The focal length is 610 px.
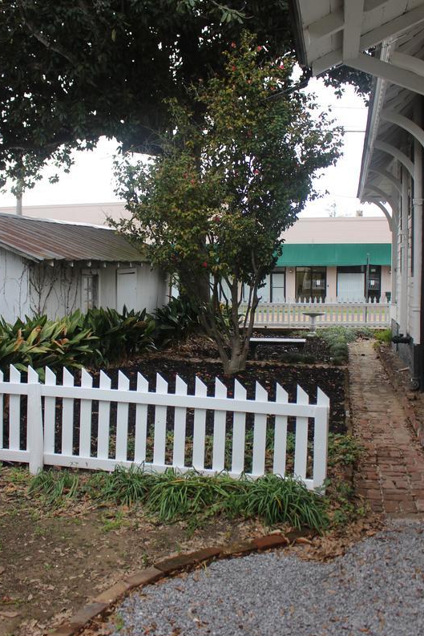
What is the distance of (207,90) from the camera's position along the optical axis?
32.3 ft

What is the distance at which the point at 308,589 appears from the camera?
323 centimetres

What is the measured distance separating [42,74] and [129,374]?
7296 mm

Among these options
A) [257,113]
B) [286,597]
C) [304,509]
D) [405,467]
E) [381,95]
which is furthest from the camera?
[257,113]

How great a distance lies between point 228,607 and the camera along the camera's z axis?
121 inches

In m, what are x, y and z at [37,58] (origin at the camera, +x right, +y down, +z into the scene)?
(-3.67, -5.46, 12.72)

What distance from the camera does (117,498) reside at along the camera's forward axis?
4.65m

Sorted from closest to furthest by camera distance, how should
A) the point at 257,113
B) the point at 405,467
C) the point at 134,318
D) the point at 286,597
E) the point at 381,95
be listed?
the point at 286,597 < the point at 405,467 < the point at 381,95 < the point at 257,113 < the point at 134,318

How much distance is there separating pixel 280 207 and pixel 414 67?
4.14m

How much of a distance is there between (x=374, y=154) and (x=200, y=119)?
359cm

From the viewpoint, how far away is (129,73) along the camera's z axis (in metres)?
13.0

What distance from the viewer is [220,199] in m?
8.92

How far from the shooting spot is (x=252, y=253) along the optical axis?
369 inches

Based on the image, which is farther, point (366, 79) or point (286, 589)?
point (366, 79)

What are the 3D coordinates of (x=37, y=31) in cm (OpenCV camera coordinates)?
(-328, -537, 1134)

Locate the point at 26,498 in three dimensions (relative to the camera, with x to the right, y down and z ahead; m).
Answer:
(-1.42, 1.39, 4.70)

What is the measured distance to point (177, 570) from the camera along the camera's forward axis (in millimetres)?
3489

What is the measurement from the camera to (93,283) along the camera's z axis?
42.6 feet

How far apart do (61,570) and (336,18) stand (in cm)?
406

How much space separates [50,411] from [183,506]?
152cm

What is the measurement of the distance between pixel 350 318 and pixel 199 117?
32.1 feet

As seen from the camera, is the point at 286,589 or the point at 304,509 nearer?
the point at 286,589

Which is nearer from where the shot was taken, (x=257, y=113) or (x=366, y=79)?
(x=257, y=113)
